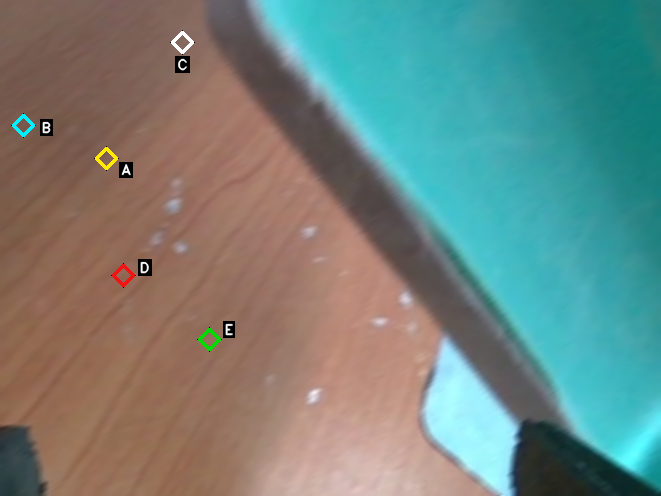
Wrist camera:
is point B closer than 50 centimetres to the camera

yep

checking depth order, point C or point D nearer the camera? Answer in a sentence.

It's point D.

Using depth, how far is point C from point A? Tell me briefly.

Estimated: 7.4 centimetres.

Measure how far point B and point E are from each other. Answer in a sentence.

It comes to 9.7 centimetres.

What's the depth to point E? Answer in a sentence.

The camera is 22.0 centimetres from point E.

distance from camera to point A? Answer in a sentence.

The camera is 22.5 centimetres from point A.

